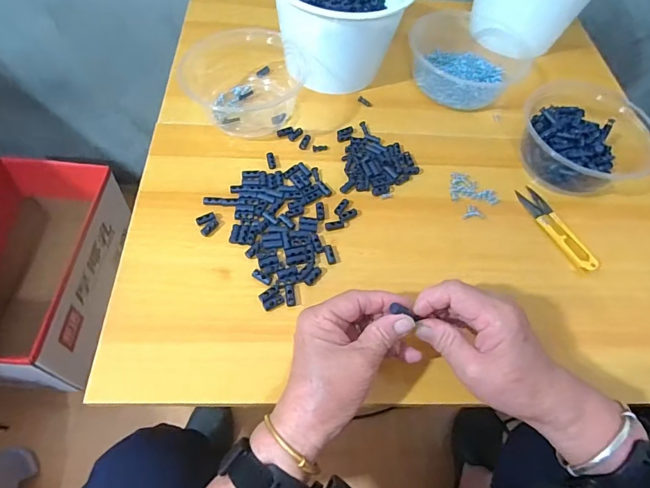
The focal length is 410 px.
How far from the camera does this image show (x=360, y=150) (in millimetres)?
440

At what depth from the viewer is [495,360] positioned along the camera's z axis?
0.269 metres

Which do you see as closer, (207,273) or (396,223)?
(207,273)

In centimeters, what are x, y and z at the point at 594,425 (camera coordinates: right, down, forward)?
(16.5, 11.2, 26.3)

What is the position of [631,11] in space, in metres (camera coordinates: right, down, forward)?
(0.465, -0.355, 0.633)

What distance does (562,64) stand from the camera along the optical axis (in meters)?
0.539

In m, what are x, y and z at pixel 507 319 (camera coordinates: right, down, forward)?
(0.117, 0.048, 0.270)

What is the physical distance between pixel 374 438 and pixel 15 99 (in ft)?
2.967

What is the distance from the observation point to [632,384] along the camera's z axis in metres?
0.351

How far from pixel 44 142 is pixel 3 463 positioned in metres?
0.588

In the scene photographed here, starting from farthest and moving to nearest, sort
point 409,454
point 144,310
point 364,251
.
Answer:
point 409,454, point 364,251, point 144,310

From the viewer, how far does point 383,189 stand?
1.376 feet

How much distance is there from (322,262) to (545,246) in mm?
218

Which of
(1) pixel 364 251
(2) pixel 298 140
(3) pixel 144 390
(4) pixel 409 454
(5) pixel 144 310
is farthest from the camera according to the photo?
(4) pixel 409 454

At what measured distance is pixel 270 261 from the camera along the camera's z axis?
0.366m

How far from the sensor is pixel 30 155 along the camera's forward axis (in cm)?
83.0

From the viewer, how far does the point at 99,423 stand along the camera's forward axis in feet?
2.407

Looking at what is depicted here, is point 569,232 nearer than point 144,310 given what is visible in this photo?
No

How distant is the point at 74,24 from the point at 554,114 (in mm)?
705

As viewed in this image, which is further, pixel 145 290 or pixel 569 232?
pixel 569 232

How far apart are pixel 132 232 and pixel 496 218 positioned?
351mm

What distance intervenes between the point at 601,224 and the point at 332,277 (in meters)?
0.276

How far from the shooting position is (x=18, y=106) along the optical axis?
29.12 inches
